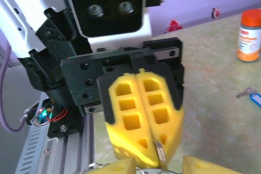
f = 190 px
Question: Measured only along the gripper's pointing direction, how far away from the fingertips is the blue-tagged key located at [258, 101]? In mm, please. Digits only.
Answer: 242

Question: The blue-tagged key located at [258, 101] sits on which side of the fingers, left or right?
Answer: right

